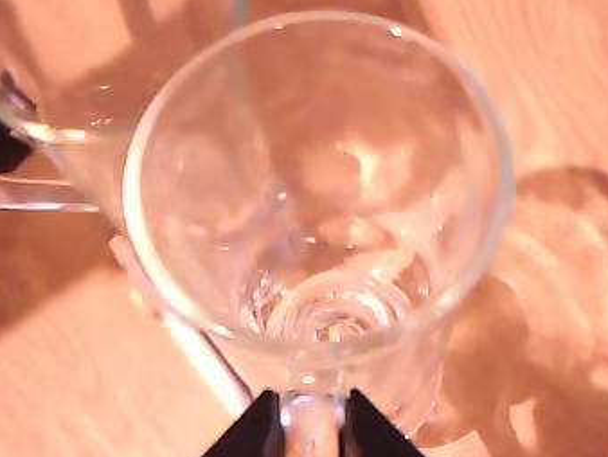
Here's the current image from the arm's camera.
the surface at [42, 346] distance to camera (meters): 0.305
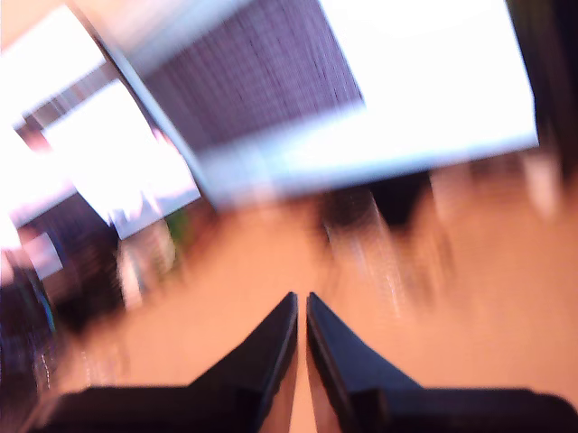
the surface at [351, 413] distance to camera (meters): 0.071
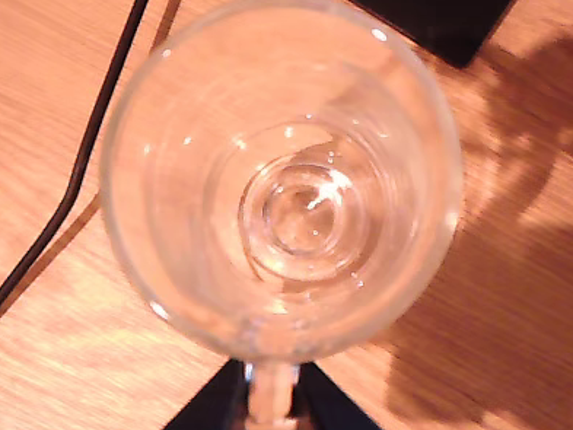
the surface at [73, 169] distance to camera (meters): 0.232
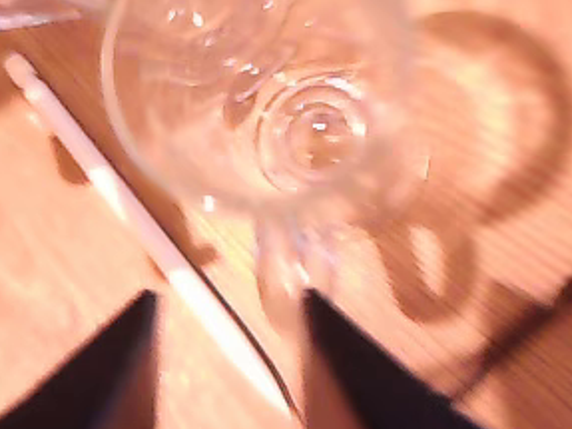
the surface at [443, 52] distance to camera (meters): 0.280
